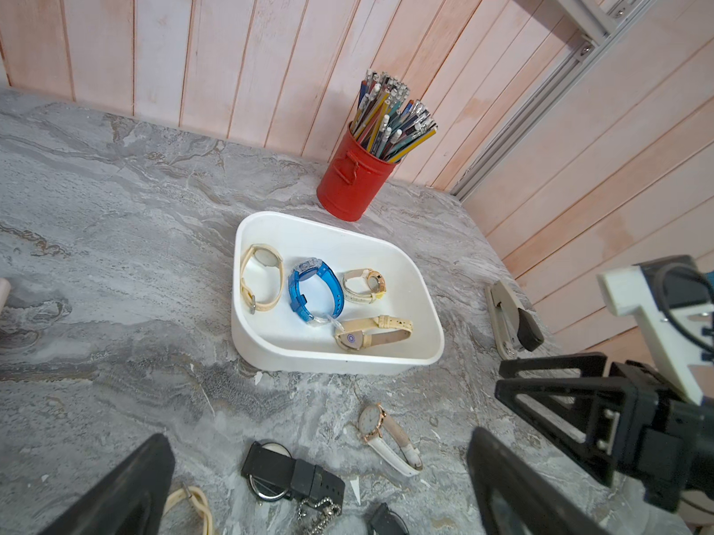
The lateral offset of the tan watch at (x=352, y=339) from the gripper fingertips is 4cm right.
The lateral offset of the beige watch at (x=370, y=275) from the gripper fingertips is 7cm right.
The beige watch at (x=370, y=275) appears at a camera distance of 41cm.
Ignoring sideways offset, the tan watch at (x=352, y=339) is ahead of the fingertips along the gripper's axis by 22cm.
Right now, the blue watch at (x=313, y=266) is 27cm from the gripper tips.
